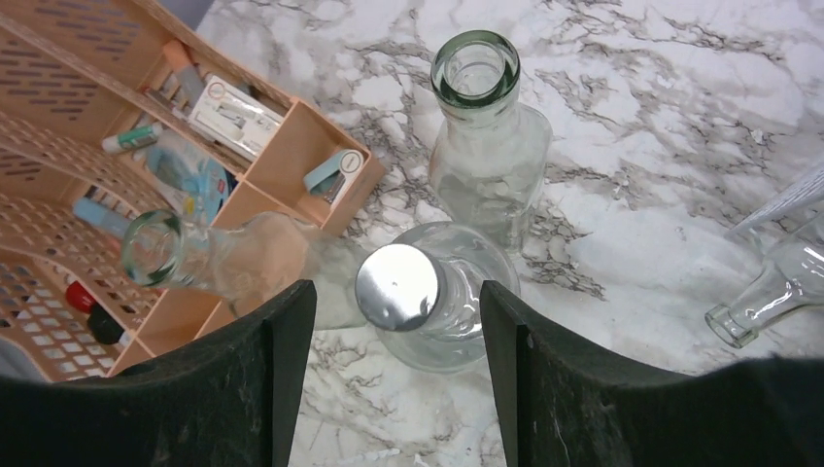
Query: With 12 o'clock as straight ahead, which is closer to the direction of the short bottle at (241, 263) for a viewer at the camera looking where it looks: 9 o'clock or 3 o'clock?
[A] 9 o'clock
[B] 3 o'clock
Result: [A]
Query: To move the short bottle at (241, 263) onto the spot of the silver cap at (398, 282) by the shortest path, which way does it go in the image, left or right?
[A] right
[B] left
Result: [A]
